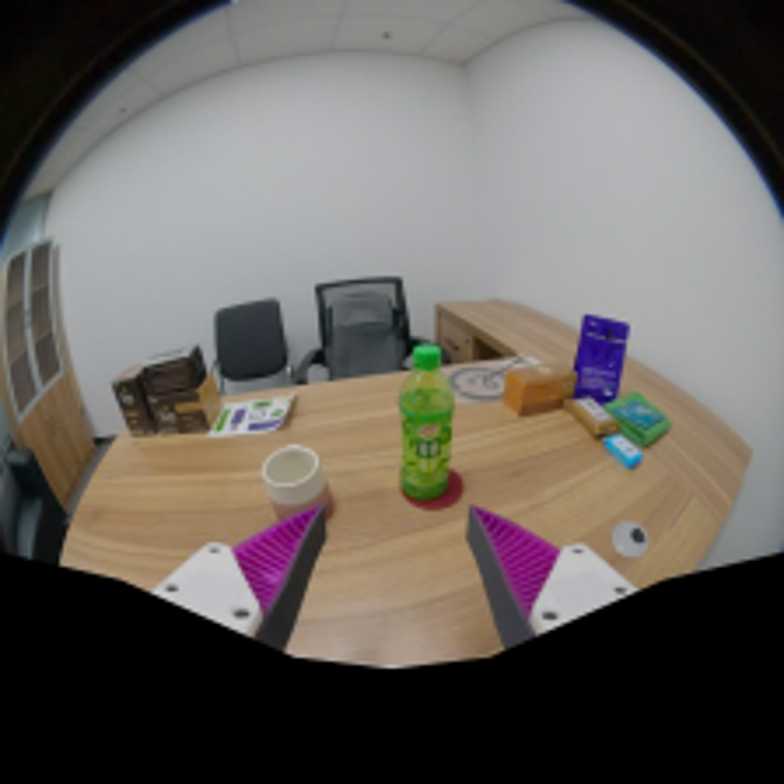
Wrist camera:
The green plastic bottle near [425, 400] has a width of 5 cm.
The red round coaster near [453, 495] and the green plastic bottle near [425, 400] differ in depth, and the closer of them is the green plastic bottle.
